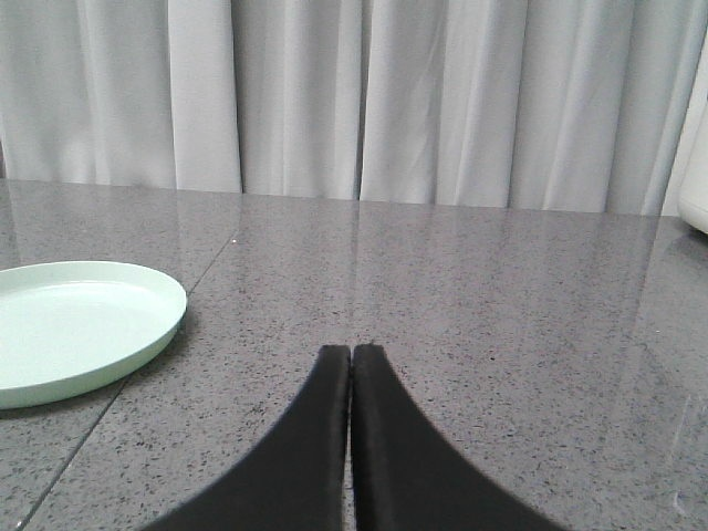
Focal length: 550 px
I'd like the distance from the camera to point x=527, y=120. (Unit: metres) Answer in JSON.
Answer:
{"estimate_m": 0.79}
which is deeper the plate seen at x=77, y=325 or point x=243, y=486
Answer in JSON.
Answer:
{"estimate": "plate seen at x=77, y=325"}
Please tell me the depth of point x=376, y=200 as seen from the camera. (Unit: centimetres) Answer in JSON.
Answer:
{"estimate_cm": 81}
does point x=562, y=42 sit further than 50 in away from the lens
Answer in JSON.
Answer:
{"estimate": false}
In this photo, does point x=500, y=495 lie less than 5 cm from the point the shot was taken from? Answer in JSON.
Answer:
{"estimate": false}
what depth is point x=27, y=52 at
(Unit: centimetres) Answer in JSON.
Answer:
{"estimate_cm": 73}
